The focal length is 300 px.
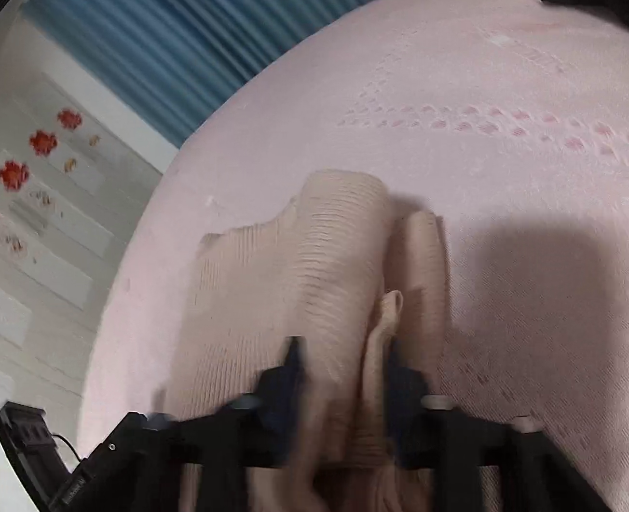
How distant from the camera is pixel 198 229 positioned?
0.485 m

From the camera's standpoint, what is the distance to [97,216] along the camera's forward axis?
1663 millimetres

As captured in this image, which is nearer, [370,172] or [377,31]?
[370,172]

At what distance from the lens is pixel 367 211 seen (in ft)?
0.542

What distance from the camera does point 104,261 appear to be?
1.604 meters

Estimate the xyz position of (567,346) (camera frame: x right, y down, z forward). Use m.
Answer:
(0.118, 0.041, 0.097)

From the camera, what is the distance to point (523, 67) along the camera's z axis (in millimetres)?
210

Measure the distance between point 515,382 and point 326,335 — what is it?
0.093 m

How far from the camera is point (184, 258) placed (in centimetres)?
45.8

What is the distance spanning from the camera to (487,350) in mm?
125

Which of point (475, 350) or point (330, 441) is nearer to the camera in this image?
point (330, 441)

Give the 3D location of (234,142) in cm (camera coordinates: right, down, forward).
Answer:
(-19.6, -27.2, 66.3)

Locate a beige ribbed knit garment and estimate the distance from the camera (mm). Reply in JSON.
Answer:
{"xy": [335, 251], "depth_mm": 150}

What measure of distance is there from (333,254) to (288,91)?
0.631 m

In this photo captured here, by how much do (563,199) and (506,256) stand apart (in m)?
0.057

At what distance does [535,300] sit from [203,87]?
7.504 ft

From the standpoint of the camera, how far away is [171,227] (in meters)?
0.632

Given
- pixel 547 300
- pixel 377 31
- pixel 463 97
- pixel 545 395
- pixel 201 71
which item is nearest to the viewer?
pixel 545 395
